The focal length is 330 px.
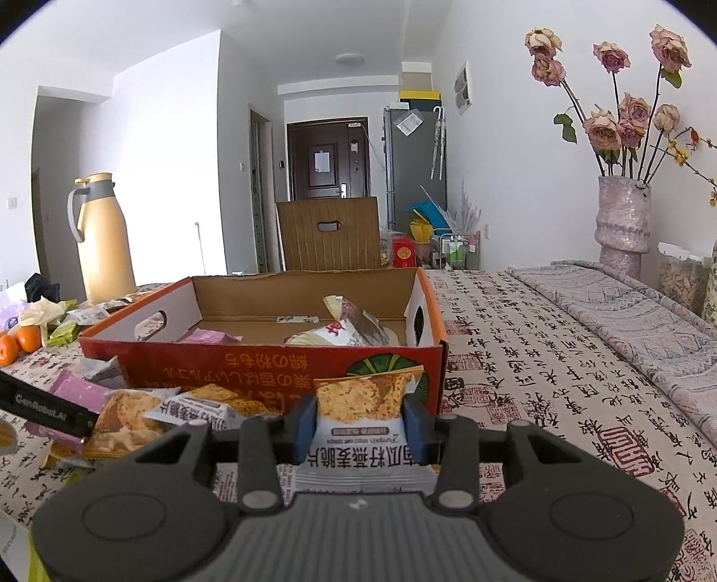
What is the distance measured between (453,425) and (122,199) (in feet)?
11.83

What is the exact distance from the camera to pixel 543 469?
0.06 metres

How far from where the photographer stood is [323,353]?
20.5 cm

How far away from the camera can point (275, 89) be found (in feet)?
11.97

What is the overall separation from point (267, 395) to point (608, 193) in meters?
0.69

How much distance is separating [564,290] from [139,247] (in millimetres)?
3391

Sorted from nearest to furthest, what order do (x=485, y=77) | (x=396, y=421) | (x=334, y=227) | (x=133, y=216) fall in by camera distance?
(x=396, y=421) → (x=334, y=227) → (x=485, y=77) → (x=133, y=216)

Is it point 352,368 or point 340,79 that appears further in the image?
point 340,79

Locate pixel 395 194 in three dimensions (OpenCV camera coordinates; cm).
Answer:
(32.7, -120.1, 292.0)

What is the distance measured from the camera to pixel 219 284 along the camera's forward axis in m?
0.44

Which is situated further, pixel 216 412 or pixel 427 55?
pixel 427 55

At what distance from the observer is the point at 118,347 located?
0.736 ft

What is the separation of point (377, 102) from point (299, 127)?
1.18 meters

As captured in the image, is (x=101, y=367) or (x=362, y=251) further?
(x=362, y=251)

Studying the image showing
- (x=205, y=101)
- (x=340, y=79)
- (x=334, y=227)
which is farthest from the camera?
(x=340, y=79)

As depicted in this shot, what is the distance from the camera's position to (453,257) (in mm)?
1914

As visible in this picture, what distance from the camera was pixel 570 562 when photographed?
0.111ft

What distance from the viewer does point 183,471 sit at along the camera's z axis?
6.2 cm

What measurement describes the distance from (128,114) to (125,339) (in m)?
3.43

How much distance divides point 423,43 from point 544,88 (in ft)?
8.02

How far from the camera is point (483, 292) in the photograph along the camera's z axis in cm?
54.9

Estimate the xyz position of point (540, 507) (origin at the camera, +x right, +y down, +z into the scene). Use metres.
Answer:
(0.034, 0.034, 0.048)

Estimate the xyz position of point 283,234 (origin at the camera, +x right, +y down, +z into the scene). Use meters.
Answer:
(-0.282, -0.329, 1.186)
